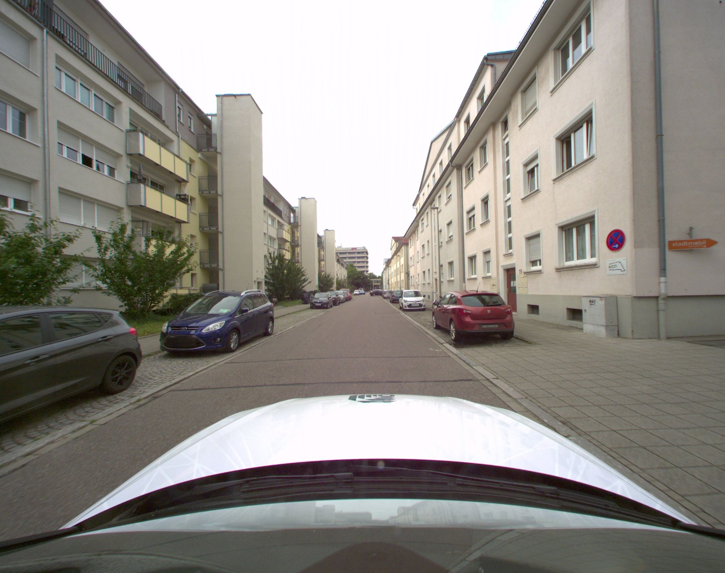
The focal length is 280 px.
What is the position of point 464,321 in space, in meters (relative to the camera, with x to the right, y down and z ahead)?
(2.76, 0.95, 7.59)

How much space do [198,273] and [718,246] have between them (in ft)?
84.1

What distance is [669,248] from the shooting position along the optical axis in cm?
684

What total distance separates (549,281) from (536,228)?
2.20m

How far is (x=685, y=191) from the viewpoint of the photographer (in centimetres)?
688

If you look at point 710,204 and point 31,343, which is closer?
point 31,343

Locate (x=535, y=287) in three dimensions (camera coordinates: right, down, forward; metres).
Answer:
(6.92, 0.05, 11.14)

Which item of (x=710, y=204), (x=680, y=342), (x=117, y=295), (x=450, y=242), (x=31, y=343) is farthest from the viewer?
(x=450, y=242)

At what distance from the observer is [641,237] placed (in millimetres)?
6904

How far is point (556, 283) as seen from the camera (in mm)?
9844

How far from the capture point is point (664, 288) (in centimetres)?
674

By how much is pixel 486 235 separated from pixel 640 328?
9.64 m

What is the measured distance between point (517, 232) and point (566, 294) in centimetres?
409

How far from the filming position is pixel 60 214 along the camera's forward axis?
1219cm

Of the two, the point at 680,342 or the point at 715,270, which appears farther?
the point at 715,270

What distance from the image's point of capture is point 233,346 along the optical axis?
7751 mm

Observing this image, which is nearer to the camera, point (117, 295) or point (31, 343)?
point (31, 343)

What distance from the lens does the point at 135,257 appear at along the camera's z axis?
1308cm

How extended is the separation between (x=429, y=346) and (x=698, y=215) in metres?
7.36

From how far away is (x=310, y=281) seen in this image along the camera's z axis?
124 ft

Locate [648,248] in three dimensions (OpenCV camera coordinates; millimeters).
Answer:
(7124, -936, 6892)

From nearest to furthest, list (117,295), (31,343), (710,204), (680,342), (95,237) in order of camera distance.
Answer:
(31,343) < (680,342) < (710,204) < (117,295) < (95,237)

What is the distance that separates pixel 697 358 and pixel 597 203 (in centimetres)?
468
